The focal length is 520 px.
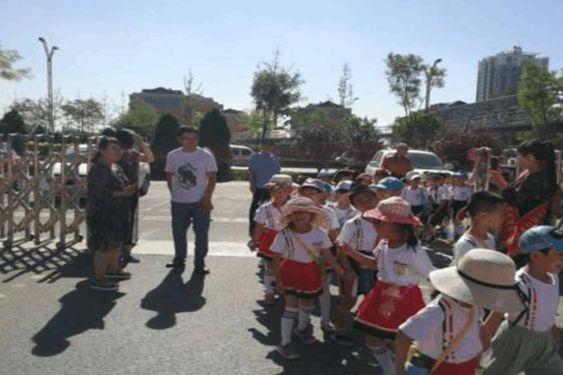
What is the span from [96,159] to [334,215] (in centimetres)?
288

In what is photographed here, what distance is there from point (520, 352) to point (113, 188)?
14.9ft

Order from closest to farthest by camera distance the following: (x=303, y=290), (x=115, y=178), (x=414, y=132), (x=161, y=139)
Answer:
(x=303, y=290)
(x=115, y=178)
(x=161, y=139)
(x=414, y=132)

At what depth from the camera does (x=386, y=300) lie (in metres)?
3.27

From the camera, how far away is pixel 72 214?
463 inches

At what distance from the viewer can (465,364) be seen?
2.43 meters

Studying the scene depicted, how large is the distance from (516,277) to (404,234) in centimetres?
70

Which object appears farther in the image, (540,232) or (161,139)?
(161,139)

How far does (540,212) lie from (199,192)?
412 centimetres

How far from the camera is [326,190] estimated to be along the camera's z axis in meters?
6.22

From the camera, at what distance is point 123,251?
734 cm

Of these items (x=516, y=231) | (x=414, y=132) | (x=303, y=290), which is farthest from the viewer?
(x=414, y=132)

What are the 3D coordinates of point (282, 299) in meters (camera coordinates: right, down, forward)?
(0.01, 1.24, 5.73)

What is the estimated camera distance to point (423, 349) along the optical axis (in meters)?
2.40

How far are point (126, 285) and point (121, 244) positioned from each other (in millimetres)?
508

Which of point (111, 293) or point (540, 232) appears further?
point (111, 293)

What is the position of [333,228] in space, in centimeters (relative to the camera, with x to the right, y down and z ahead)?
(47, 37, 469)

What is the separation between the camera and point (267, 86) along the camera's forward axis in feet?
128

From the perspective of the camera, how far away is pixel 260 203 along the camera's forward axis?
27.3ft

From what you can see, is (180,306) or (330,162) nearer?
(180,306)

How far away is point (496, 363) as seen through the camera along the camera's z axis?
2921 mm

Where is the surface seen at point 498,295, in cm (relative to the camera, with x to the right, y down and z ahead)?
(93, 46, 223)

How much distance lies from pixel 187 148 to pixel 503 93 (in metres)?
76.3
